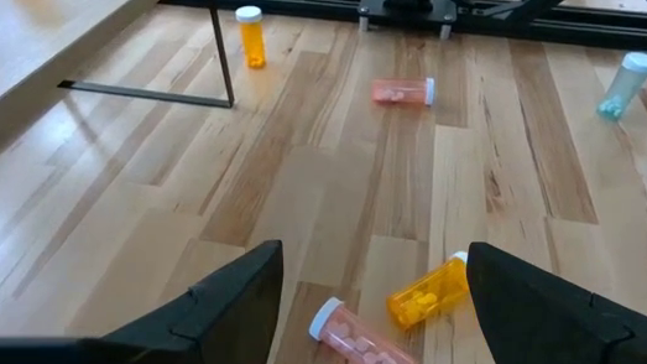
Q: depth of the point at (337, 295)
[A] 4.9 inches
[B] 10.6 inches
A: [B]
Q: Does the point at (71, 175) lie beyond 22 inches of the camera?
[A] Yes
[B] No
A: [B]
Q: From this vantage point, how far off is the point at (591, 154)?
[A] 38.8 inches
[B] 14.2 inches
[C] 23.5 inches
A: [B]
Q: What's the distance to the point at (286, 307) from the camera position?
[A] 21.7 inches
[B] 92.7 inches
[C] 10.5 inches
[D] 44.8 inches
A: [C]
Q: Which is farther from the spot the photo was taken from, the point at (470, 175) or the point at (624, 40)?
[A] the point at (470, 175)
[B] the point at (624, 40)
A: [B]
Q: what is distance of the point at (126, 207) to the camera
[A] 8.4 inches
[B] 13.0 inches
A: [B]
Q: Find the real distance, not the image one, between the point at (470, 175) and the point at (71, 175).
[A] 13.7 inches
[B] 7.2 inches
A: [A]
